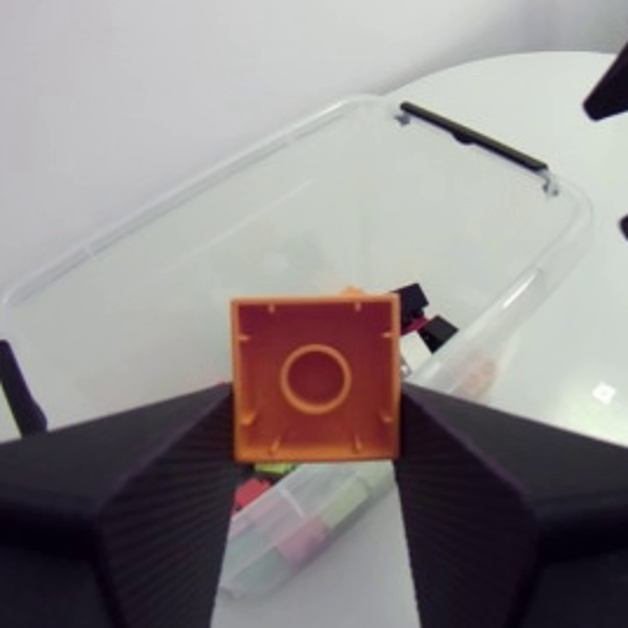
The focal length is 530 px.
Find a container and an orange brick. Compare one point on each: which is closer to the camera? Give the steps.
Container: at (289, 148), depth ≈ 33.2 cm
Orange brick: at (317, 369), depth ≈ 10.2 cm
Compare the depths: 10.2 < 33.2
Answer: orange brick
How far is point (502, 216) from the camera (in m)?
0.30
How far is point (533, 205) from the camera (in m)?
0.28
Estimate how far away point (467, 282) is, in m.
0.35
